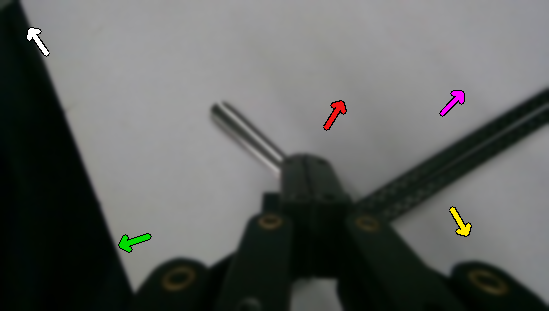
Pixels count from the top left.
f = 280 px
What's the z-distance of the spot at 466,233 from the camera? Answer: 10.2 cm.
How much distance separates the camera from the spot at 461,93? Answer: 11.7 cm.
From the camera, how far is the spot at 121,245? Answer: 11.3 cm.
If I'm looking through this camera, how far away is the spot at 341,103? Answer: 12.1 cm.
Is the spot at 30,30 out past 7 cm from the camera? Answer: Yes.
